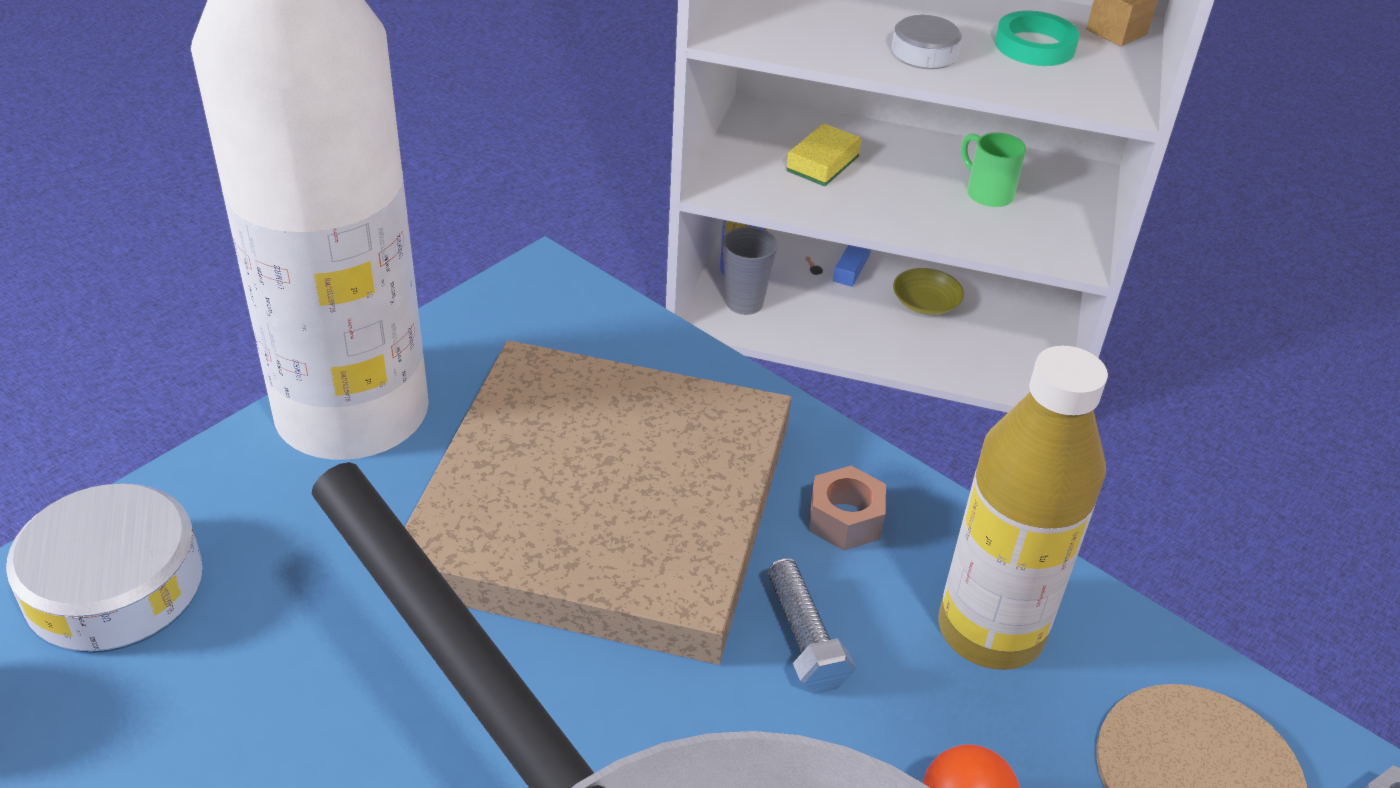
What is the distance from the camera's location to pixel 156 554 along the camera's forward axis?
659mm

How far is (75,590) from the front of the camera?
64.0 cm

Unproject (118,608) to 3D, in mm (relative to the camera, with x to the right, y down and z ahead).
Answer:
(-272, 100, 639)

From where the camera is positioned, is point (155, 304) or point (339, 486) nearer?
point (339, 486)

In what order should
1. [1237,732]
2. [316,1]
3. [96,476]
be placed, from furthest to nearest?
[96,476] > [1237,732] > [316,1]

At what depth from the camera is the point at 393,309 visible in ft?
2.344

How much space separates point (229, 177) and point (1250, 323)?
6.061 feet

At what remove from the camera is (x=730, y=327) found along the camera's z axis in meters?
2.051

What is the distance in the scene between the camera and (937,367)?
6.583 feet

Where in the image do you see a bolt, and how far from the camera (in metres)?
[809,632], 0.663 metres

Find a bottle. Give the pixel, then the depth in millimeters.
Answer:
[1027,515], 603 millimeters

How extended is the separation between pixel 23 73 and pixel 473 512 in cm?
223.5

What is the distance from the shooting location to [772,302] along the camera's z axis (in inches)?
82.71

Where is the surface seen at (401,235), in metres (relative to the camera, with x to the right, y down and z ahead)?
(-0.153, -0.081, 0.700)

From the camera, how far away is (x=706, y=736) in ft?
1.656

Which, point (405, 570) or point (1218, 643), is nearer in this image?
point (405, 570)

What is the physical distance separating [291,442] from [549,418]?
0.146 metres

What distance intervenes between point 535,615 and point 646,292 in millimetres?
1473

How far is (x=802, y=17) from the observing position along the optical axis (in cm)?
179.7
